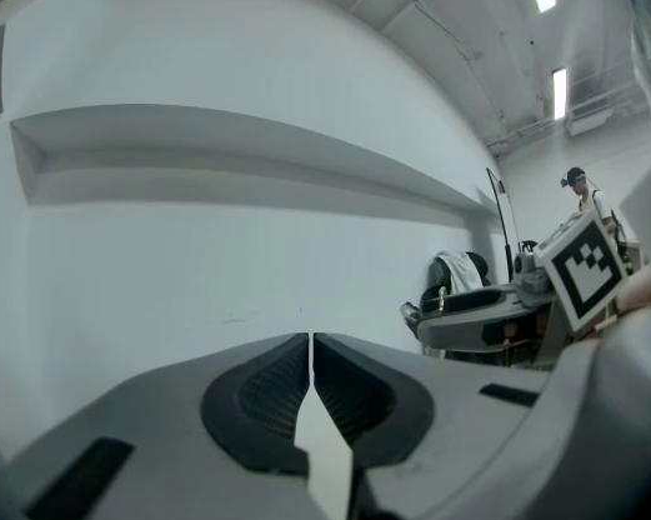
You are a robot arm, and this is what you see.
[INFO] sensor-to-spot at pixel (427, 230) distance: 0.99 m
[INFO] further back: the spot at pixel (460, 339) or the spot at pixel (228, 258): The spot at pixel (228, 258)
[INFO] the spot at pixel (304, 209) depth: 0.56 m
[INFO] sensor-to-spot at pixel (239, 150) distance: 0.43 m
